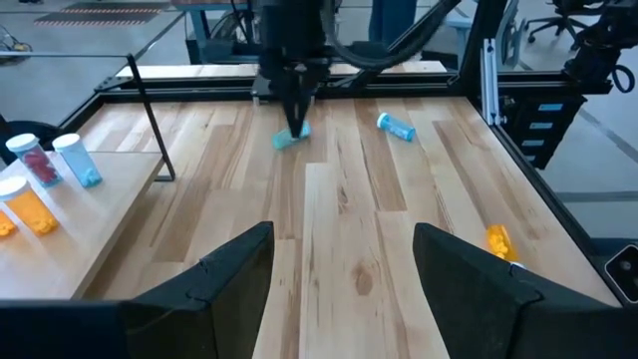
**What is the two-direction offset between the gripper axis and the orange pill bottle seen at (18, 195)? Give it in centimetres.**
29.1 cm left; 5.8 cm down

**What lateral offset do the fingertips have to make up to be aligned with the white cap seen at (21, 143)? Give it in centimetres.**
34.1 cm left

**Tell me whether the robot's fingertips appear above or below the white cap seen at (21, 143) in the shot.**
below

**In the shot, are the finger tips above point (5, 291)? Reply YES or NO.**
YES

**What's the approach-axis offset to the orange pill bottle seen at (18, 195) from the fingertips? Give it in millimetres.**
176 mm

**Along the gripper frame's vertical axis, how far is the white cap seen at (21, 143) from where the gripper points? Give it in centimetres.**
2.4 cm down

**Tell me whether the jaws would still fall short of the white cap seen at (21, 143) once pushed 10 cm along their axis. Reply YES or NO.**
YES

